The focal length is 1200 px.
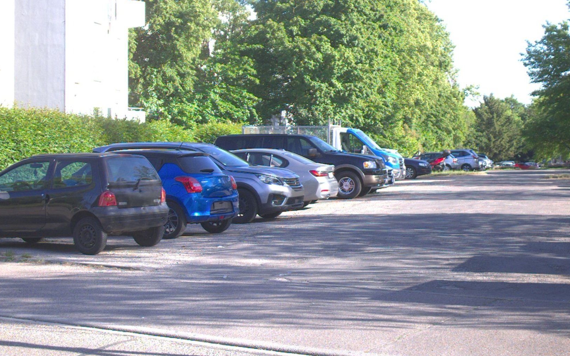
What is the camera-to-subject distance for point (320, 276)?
1418 cm

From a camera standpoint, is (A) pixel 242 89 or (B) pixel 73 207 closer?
(B) pixel 73 207

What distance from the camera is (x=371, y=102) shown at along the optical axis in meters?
79.6

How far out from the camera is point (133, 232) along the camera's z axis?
18.4 m

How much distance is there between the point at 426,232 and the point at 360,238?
1681 mm

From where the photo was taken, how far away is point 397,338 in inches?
409

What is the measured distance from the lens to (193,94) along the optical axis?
71699mm

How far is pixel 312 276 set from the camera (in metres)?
14.4

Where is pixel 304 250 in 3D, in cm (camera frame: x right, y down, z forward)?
(27, 103, 1697)

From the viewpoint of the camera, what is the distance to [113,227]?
56.3ft

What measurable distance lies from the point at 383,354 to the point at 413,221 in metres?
12.6

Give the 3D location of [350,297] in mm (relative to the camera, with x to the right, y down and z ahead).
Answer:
(685, 1238, 12516)

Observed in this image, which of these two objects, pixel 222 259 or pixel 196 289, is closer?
pixel 196 289

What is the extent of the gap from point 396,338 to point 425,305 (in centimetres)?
155

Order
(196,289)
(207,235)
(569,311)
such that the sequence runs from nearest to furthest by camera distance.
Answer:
1. (569,311)
2. (196,289)
3. (207,235)

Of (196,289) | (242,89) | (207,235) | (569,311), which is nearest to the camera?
(569,311)

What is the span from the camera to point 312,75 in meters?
75.9

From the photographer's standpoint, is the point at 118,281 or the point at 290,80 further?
the point at 290,80

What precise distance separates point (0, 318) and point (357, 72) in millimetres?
65432

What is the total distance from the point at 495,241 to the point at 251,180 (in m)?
6.74

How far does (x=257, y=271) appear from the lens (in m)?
14.9

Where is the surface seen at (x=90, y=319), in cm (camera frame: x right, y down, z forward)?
(-190, 137, 1173)

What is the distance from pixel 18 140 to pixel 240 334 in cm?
2023
